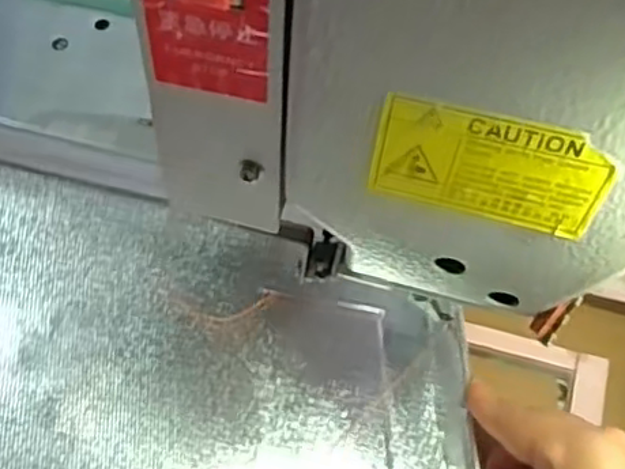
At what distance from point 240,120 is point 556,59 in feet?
0.307

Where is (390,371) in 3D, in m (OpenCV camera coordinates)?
(0.035, 0.064, 0.371)

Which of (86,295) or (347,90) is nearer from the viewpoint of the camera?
(347,90)

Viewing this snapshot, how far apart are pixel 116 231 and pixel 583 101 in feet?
0.691

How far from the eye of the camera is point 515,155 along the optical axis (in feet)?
0.704

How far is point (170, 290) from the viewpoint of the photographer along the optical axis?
34.2cm

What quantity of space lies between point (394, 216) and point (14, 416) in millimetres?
161

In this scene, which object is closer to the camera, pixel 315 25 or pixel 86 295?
pixel 315 25

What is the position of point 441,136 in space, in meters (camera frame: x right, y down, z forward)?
(0.033, -0.025, 0.216)

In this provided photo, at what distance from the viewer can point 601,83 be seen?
7.61 inches

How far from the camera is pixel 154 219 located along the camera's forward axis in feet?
1.161

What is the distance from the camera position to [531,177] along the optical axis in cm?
21.9

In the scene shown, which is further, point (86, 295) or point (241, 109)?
point (86, 295)

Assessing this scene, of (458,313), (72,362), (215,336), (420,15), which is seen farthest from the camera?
(458,313)

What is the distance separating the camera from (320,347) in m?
0.359

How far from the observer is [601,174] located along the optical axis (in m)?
0.212

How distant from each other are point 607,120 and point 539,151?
0.71 inches

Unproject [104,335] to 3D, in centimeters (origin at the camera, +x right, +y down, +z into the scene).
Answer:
(-8.6, 4.1, 31.8)

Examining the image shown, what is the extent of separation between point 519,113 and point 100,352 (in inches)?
7.48

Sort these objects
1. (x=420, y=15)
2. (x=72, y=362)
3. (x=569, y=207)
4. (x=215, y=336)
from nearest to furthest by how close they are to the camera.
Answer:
(x=420, y=15) < (x=569, y=207) < (x=72, y=362) < (x=215, y=336)

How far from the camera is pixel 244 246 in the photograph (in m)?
0.369

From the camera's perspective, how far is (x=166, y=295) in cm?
34.1

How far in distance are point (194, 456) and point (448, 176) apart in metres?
0.159
